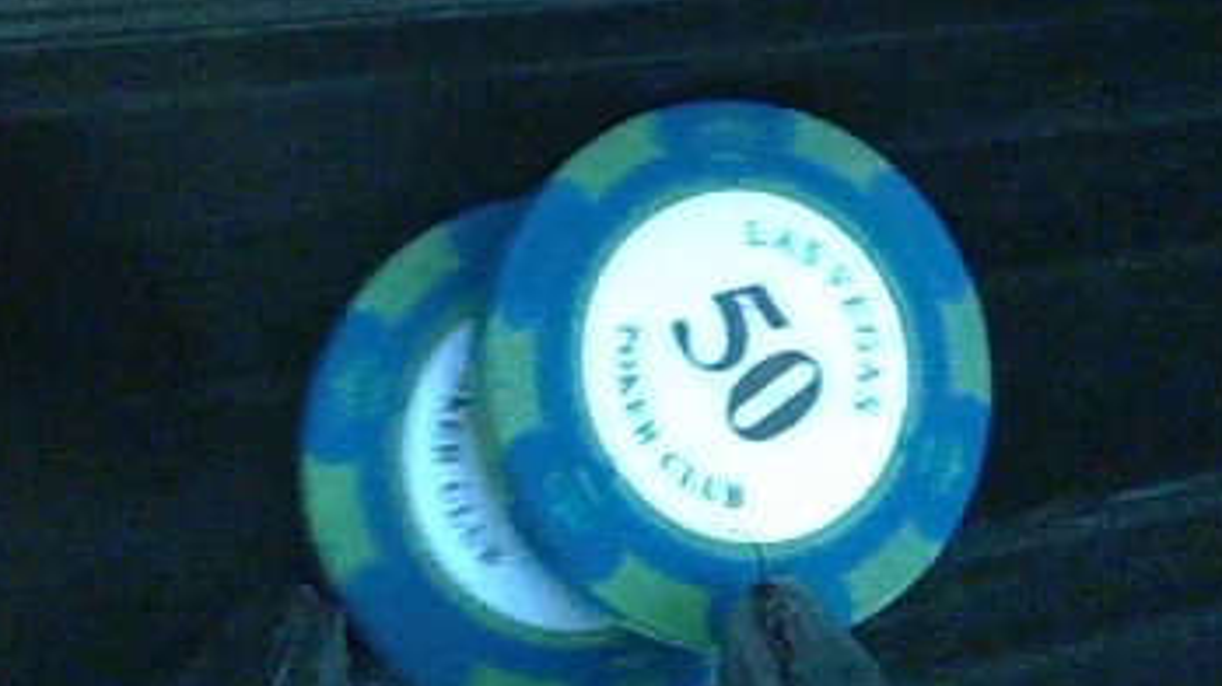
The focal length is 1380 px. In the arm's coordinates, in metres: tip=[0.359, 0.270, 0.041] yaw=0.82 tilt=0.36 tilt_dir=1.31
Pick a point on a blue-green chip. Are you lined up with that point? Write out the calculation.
Blue-green chip: pixel (449, 593)
Going straight down, the gripper lands at: (509, 605)
Offset right in the picture: about -0.004 m
Offset up in the picture: about 0.000 m
Picture right, in the arm's axes = (cos(yaw), sin(yaw)) = (cos(0.82), sin(0.82)) = (0.682, 0.731)
Picture up, in the arm's axes = (-sin(yaw), cos(yaw)) = (-0.731, 0.682)
Move = offset right * picture right + offset up * picture up = -0.004 * (0.682, 0.731) + 0.000 * (-0.731, 0.682) = (-0.003, -0.003) m
Target = tip + move = (0.359, 0.270) + (-0.003, -0.003) = (0.356, 0.267) m
Distance to move = sqrt((-0.003)^2 + (-0.003)^2) = 0.004 m
Lined up (within 0.02 m)? 0.004 < 0.02, so yes
